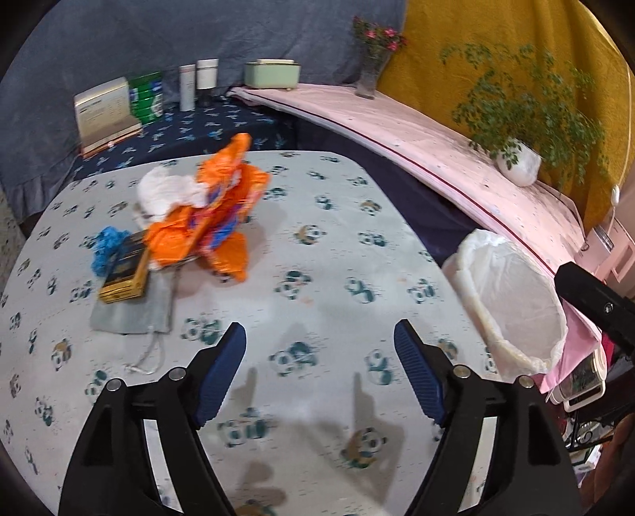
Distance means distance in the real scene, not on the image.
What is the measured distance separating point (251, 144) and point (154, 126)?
356 mm

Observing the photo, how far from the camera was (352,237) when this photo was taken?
0.294 m

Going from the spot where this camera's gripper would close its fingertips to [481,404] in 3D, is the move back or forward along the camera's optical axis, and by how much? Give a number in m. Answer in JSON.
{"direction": "back", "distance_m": 0.078}

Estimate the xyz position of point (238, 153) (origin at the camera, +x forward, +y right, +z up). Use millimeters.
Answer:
(207, -75, 98)

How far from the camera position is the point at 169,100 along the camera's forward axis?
65.8 cm

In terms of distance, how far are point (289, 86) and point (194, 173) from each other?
26.67 inches

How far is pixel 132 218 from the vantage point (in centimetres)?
26.0

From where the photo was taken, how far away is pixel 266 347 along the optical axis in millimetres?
186

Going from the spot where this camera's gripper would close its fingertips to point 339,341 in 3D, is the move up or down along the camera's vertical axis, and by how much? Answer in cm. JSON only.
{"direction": "down", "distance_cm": 3.7}

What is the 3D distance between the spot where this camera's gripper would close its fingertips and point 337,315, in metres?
0.090

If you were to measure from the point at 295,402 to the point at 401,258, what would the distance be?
0.201m

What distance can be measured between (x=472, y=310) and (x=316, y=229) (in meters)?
0.209

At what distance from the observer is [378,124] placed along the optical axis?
602 millimetres

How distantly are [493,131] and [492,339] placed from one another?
65.8 centimetres

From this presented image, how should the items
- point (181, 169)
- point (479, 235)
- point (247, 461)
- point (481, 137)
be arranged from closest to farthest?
point (247, 461) < point (479, 235) < point (181, 169) < point (481, 137)

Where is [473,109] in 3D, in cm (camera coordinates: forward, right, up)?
(53.8, 47.9, 45.9)

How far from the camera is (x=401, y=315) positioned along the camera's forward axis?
0.743ft

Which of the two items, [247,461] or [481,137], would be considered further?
[481,137]

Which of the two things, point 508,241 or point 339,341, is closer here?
point 339,341

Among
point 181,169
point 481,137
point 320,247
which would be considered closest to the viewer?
point 320,247

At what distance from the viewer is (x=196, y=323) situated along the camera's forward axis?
0.188 m

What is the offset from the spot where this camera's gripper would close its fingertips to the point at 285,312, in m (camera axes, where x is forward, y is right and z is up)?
(0.080, -0.029, -0.014)

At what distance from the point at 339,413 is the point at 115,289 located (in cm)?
22.2

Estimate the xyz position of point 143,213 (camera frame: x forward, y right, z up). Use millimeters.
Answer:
(238, -212, 53)

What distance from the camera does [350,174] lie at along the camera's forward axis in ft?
1.364

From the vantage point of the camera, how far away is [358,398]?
0.167m
